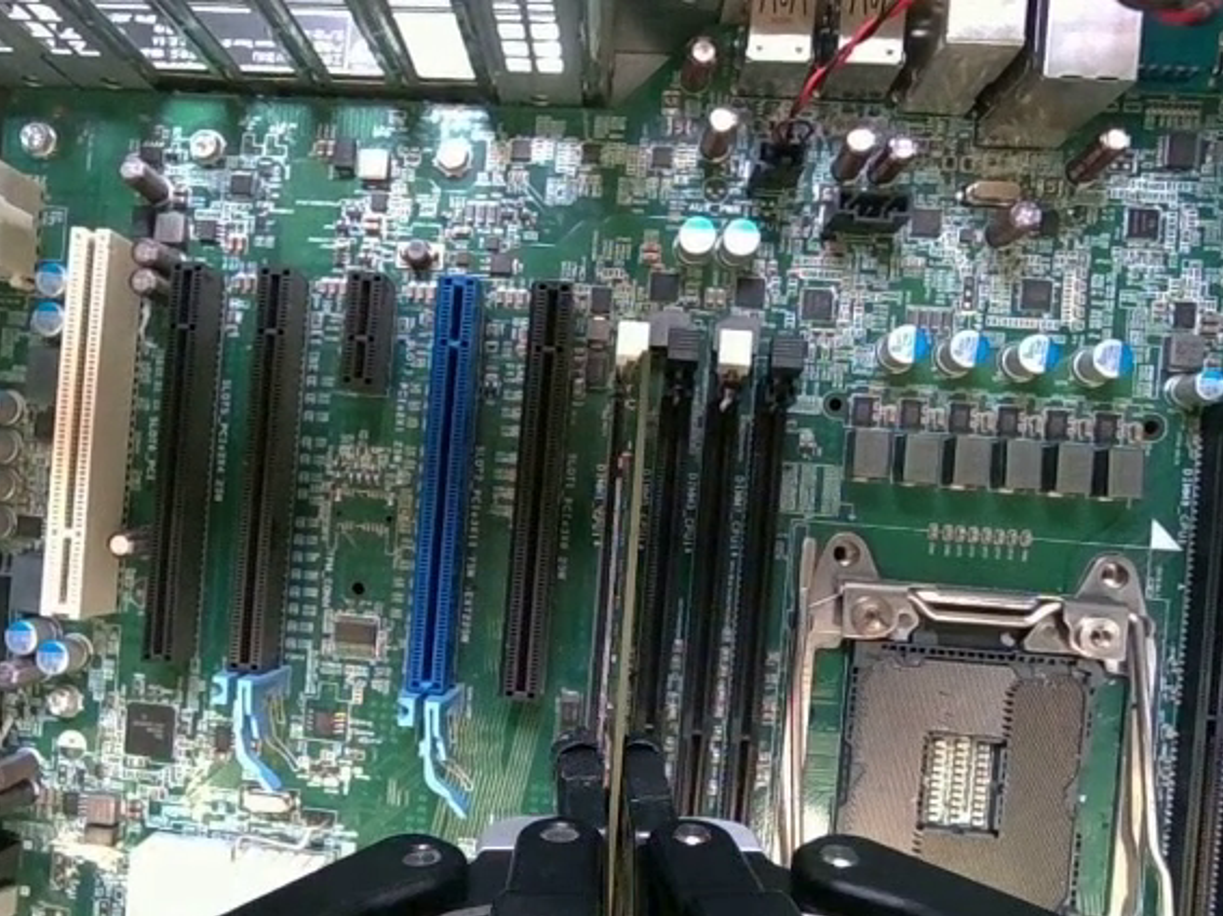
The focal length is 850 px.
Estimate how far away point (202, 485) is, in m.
0.19
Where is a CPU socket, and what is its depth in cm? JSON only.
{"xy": [975, 757], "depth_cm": 18.0}
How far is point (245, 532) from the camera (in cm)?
18.8
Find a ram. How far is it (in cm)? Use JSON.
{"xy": [614, 543], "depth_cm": 18.7}
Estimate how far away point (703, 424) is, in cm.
18.6
